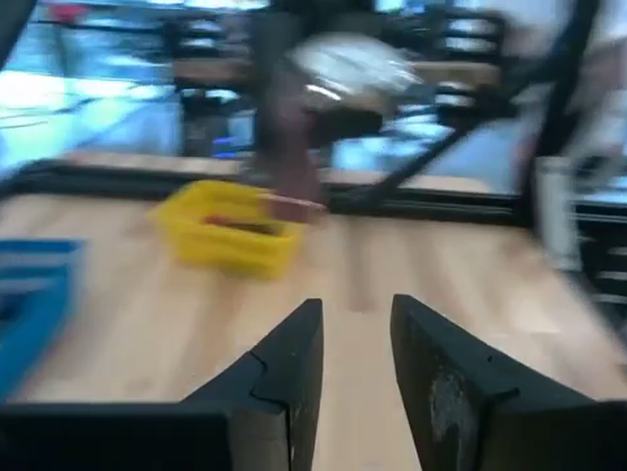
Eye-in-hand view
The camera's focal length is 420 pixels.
Q1. How far forward must the end effector still travel before its fingertips draw level with the blue tray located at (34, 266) in cm? Leave out the unit.
A1. 26.1

Q2. left or right of the gripper, the blue tray?
A2. left

